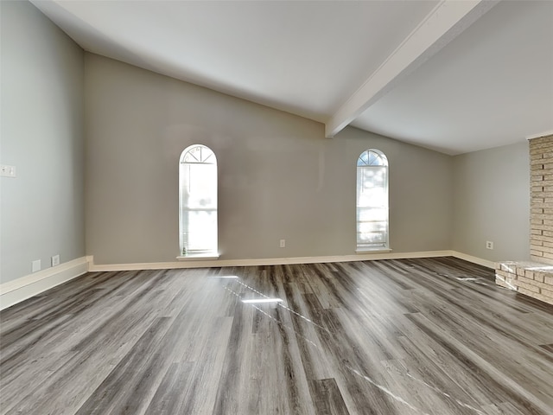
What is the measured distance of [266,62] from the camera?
2445 mm

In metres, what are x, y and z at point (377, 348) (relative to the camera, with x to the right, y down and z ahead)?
(0.77, 1.08, 1.60)

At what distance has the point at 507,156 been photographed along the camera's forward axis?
333 centimetres

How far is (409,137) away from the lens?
3803 millimetres

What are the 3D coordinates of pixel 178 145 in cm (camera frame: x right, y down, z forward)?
(-164, -103, 348)

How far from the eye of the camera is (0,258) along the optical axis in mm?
2164

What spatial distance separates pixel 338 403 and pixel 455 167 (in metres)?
4.76

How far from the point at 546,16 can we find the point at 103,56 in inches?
199

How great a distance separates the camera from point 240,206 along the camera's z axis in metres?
3.62

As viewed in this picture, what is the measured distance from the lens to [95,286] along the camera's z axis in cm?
276

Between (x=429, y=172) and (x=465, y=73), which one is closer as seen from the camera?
(x=465, y=73)

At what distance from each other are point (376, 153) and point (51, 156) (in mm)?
5140

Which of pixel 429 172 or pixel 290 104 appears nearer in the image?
pixel 290 104

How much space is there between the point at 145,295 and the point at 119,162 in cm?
218

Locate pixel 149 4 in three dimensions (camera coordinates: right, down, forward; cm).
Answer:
(-125, -198, 204)

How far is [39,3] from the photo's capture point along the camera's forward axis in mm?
2451

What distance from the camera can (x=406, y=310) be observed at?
7.02 ft

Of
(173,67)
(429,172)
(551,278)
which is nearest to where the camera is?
(551,278)

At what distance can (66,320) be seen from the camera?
1990mm

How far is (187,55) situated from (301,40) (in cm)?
160

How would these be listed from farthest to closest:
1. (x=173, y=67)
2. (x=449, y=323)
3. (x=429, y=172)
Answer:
(x=429, y=172) > (x=173, y=67) > (x=449, y=323)

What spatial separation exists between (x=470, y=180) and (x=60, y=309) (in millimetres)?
6288
